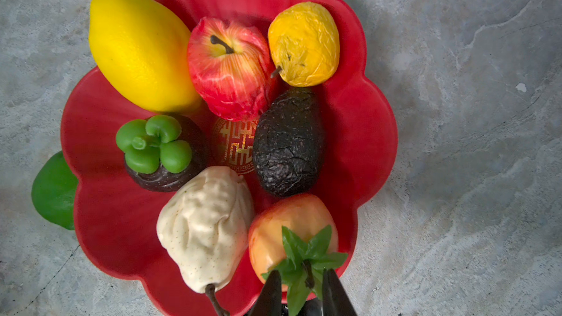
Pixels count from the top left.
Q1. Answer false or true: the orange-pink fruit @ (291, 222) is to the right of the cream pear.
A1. true

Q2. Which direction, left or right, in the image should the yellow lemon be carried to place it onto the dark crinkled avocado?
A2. right

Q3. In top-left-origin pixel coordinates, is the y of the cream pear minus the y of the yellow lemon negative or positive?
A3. positive

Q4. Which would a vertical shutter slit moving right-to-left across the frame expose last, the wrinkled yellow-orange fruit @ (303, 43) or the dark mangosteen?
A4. the dark mangosteen

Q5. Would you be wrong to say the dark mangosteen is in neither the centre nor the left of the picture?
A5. yes

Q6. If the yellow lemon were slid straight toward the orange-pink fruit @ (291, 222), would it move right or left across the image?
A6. right

